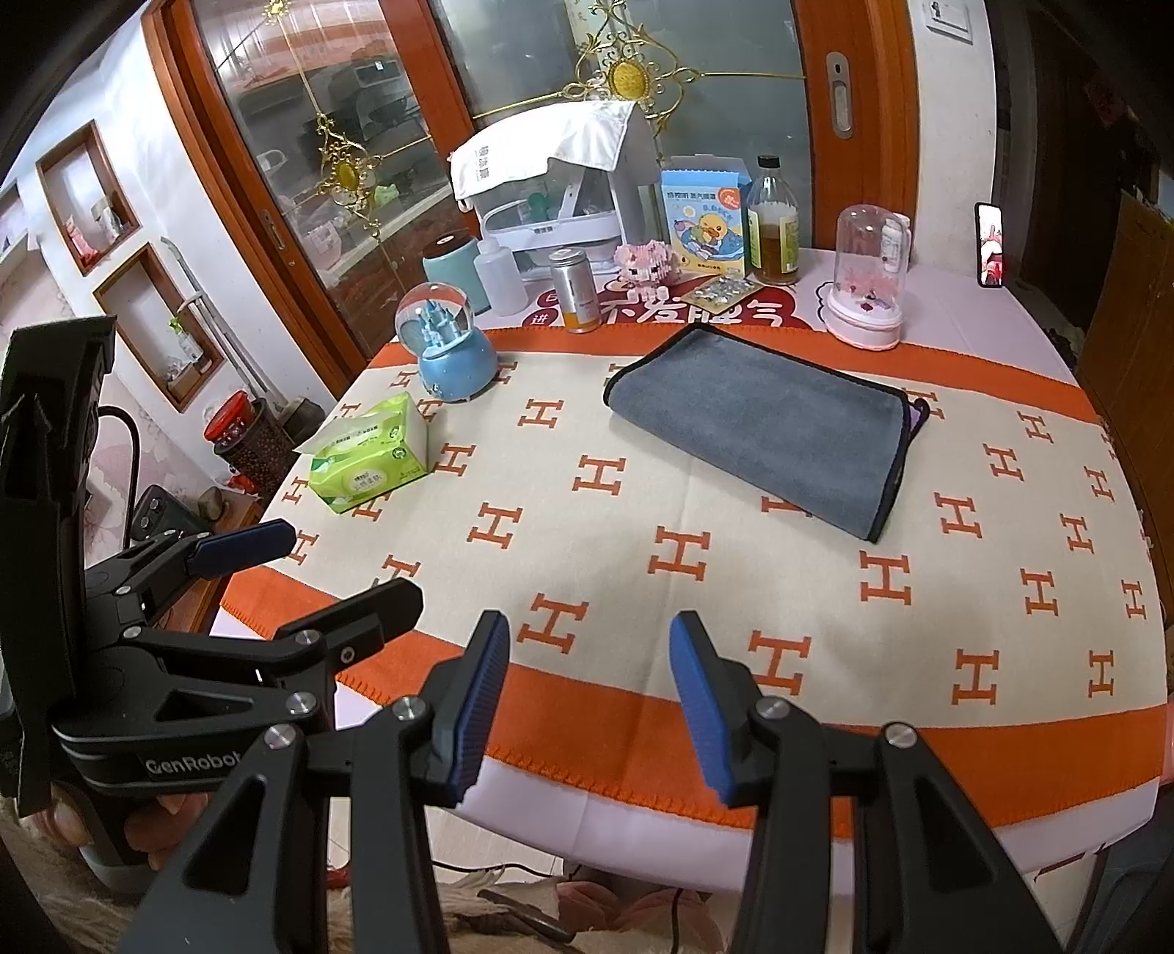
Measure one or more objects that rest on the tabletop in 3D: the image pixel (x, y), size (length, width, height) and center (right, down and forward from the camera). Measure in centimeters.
1. gray cloth: [832, 445]; [29.1, 19.0, 3.0]; [18.2, -7.1, 41.6] cm

